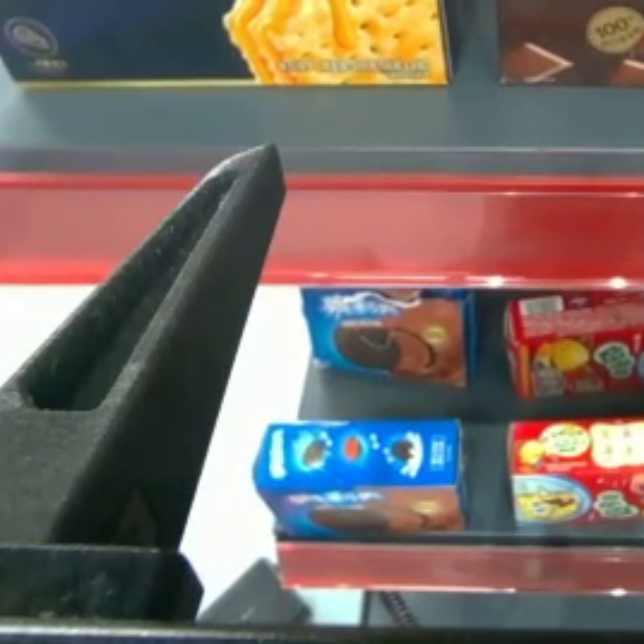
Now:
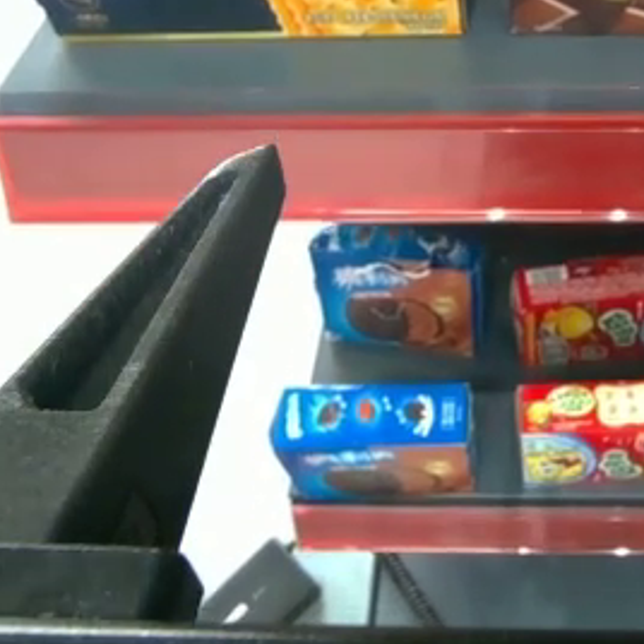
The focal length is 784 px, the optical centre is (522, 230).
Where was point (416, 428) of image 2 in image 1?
[404, 468]
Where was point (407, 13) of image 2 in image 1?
[388, 62]
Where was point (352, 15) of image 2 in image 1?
[329, 64]
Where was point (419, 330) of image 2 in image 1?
[410, 360]
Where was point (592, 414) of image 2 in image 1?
[586, 455]
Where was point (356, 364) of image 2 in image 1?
[345, 394]
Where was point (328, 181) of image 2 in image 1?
[307, 244]
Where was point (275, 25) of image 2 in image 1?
[246, 73]
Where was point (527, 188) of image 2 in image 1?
[520, 253]
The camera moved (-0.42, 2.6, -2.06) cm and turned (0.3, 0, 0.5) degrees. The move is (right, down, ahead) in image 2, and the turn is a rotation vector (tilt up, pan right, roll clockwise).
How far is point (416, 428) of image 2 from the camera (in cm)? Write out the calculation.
Same point in image 1: (404, 468)
Lens distortion: small
Corrected for the turn = (404, 468) rotated by (-0.3, 0, -0.5) degrees = (406, 474)
Disparity in y = 474 − 428 = 46 px
Pixels from centre = 474 − 230 = 244 px
Depth = (focal length × move down − pixels from centre × move ahead) / disparity = (784 × 2.6 − 244 × (-2.06)) / 46 = (2038.4 − (-502.64)) / 46 = 2541.04 / 46 = 55.2 cm
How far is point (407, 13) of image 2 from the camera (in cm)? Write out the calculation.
Same point in image 1: (388, 62)
Lens distortion: small
Corrected for the turn = (388, 62) rotated by (-0.3, 0, -0.5) degrees = (387, 67)
Disparity in y = 67 − 13 = 54 px
Pixels from centre = 67 − 230 = -163 px
Depth = (focal length × move down − pixels from centre × move ahead) / disparity = (784 × 2.6 − (-163) × (-2.06)) / 54 = (2038.4 − 335.78) / 54 = 1702.62 / 54 = 31.5 cm
